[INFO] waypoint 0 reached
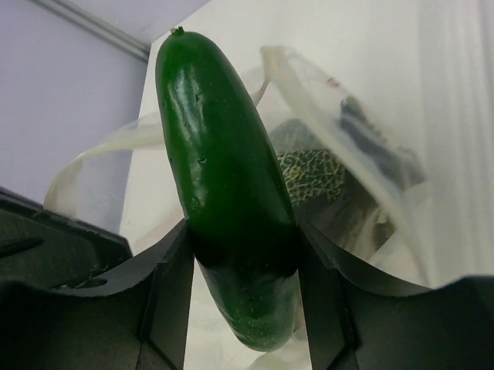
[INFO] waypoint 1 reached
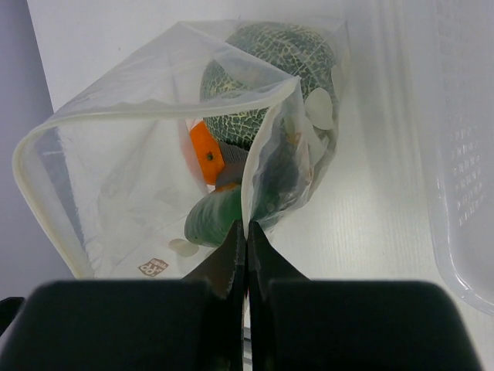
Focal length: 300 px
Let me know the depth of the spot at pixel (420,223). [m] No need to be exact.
0.28 m
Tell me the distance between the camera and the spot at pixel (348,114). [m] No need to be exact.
0.29 m
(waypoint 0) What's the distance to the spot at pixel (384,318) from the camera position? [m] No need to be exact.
0.06 m
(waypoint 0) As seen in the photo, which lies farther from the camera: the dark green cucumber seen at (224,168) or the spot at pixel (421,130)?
The spot at pixel (421,130)
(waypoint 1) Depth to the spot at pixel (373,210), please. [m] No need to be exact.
0.30 m
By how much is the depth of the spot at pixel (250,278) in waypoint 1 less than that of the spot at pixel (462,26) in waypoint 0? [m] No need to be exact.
0.19 m
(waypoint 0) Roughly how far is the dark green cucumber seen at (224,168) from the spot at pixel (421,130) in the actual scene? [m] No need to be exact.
0.25 m
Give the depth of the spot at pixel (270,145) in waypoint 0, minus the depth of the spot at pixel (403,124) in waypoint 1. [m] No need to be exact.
-0.15 m
